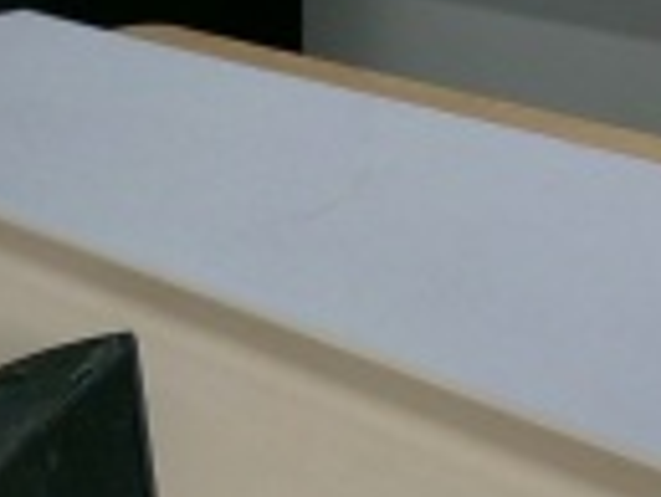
What's the straight distance from the surface at x=304, y=427 over to the surface at x=105, y=233? 157 mm.
What's the straight distance from the surface at x=504, y=187 over to the surface at x=448, y=197? 27 mm.
What's the straight distance from the surface at x=540, y=156 over to the surface at x=263, y=407? 232 mm.
